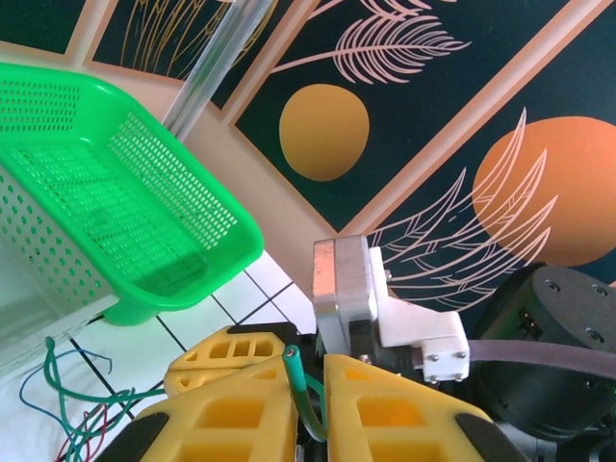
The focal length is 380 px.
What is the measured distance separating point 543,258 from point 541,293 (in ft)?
1.699

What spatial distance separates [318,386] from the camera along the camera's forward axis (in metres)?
0.171

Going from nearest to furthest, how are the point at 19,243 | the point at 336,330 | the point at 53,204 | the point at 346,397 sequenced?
the point at 346,397 < the point at 336,330 < the point at 53,204 < the point at 19,243

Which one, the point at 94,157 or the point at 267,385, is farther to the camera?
the point at 94,157

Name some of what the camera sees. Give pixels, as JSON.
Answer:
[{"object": "green cable", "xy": [298, 386]}]

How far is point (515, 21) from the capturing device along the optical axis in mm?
555

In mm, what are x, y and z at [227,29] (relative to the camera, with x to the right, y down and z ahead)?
(-147, -381, 707)

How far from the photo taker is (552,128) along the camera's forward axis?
56.4cm

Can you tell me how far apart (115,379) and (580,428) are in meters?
0.391

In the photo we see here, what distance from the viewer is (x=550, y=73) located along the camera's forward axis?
55.1 cm

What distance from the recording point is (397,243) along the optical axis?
2.279ft

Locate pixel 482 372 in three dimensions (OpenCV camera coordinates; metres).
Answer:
(0.084, 0.067, 0.180)

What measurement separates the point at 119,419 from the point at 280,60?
0.627m

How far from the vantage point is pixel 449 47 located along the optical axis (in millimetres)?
597

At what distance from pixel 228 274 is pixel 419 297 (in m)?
0.389

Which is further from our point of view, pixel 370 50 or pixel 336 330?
pixel 370 50

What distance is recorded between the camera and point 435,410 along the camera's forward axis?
0.065m

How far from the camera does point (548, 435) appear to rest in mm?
168
